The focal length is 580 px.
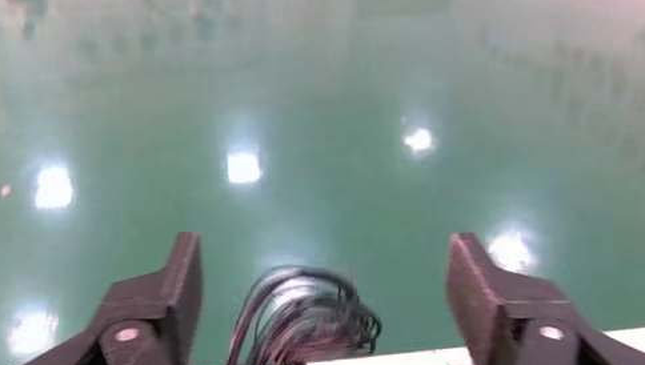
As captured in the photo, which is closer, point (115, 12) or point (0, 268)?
point (0, 268)

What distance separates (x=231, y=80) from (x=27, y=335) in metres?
1.678

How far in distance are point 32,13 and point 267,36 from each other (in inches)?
58.57

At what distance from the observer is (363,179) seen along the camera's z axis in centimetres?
219.4

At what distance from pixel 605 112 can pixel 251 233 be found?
5.657 ft

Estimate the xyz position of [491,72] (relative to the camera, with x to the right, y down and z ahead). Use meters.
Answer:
(0.830, -0.537, 2.997)

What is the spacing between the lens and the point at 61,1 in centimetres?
372.6

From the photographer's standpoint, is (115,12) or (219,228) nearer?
(219,228)

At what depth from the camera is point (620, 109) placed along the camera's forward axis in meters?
2.702

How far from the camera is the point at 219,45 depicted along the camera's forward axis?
3.214 meters

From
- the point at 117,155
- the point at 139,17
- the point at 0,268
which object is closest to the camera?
the point at 0,268

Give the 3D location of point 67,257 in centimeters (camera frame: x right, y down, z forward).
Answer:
(-80.9, 23.8, 177.9)

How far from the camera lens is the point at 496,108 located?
8.790 feet

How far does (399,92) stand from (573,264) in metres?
1.256

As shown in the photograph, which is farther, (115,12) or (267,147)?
(115,12)

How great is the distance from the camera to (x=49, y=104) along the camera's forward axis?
2605 mm

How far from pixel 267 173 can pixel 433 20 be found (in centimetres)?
183.6

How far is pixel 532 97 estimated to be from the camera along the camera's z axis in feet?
9.084

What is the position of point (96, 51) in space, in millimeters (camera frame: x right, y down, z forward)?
(-1205, -696, 3097)

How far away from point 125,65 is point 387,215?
170.0cm

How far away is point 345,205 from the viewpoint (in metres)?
2.054

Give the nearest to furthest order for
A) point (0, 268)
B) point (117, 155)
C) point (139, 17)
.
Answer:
point (0, 268) < point (117, 155) < point (139, 17)

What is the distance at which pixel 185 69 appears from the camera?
2.953 metres
